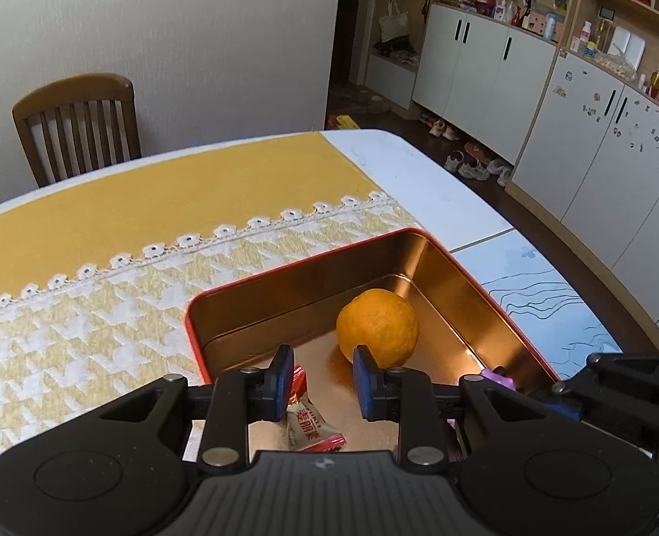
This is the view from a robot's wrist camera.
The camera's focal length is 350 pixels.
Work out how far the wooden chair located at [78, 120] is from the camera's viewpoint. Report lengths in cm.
75.4 cm
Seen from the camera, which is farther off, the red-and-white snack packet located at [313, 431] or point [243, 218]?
point [243, 218]
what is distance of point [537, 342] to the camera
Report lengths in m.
0.279 m
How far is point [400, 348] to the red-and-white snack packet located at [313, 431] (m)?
0.071 m
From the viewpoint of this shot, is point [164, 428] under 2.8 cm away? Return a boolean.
false
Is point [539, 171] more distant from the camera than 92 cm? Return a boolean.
true
